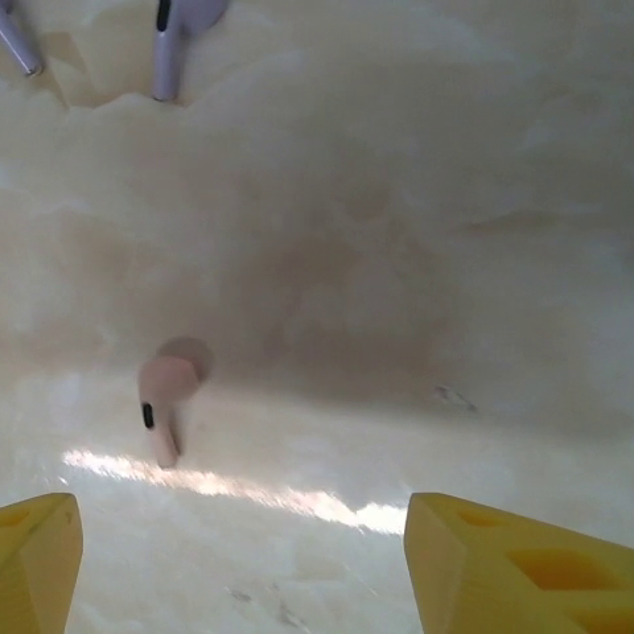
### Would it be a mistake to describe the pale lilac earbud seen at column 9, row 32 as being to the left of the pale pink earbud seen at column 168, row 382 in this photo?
No.

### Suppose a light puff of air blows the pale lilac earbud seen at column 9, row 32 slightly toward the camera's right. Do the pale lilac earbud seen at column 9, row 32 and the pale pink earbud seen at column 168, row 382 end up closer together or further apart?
Closer together.

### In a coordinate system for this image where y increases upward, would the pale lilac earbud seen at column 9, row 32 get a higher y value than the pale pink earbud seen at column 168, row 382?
Yes.

